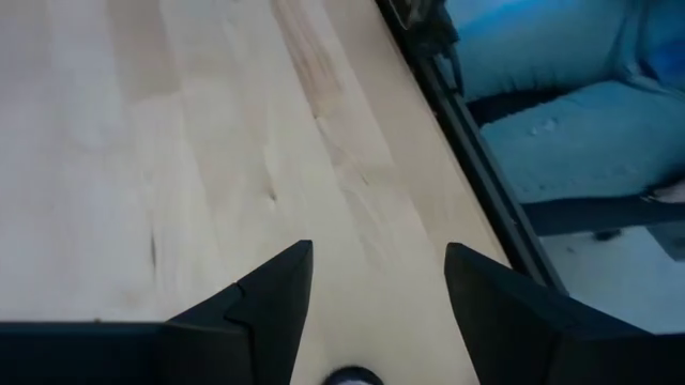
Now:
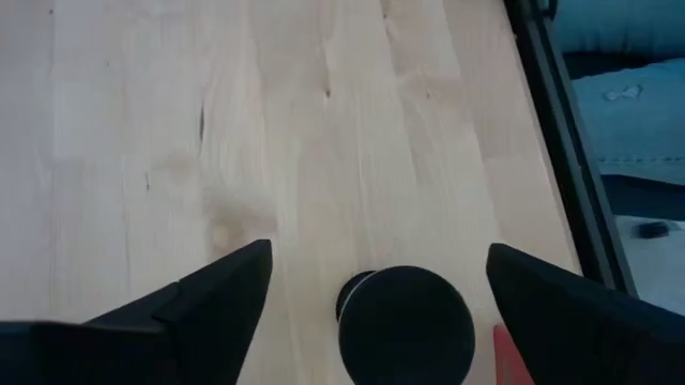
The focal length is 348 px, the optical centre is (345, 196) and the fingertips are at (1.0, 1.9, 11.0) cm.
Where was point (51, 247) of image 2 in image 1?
out of view
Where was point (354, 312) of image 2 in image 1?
out of view
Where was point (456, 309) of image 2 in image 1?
out of view
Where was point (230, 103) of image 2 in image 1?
[179, 224]
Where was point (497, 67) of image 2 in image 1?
[423, 144]
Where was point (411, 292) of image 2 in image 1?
out of view
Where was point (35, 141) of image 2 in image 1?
out of view
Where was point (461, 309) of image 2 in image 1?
out of view
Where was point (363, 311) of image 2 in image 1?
out of view
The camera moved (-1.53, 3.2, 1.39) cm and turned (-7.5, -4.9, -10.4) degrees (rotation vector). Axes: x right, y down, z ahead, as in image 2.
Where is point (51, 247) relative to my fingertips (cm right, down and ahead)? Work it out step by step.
In image 1: out of view, so can't triangulate
Depth ≈ 21.4 cm
Right of the camera ≈ -18.3 cm
Down from the camera ≈ 3.2 cm
Offset = (right, down, depth) − fingertips = (-18.3, 3.2, 21.4) − (1.0, 1.9, 11.0) = (-19.3, 1.3, 10.4) cm
Would the fingertips close on that exact spot? no
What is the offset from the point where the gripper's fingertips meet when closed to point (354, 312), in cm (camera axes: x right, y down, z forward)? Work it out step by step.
In image 1: out of view, so can't triangulate
Depth ≈ 12.0 cm
Right of the camera = (x − centre x) × depth / focal length = (354 − 345) × 12.0 / 348 = 0.3 cm
Down from the camera = (y − centre y) × depth / focal length = (312 − 196) × 12.0 / 348 = 4.0 cm
Offset = (right, down, depth) − fingertips = (0.3, 4.0, 12.0) − (1.0, 1.9, 11.0) = (-0.7, 2.1, 1.0) cm
Would the fingertips close on that exact spot? no
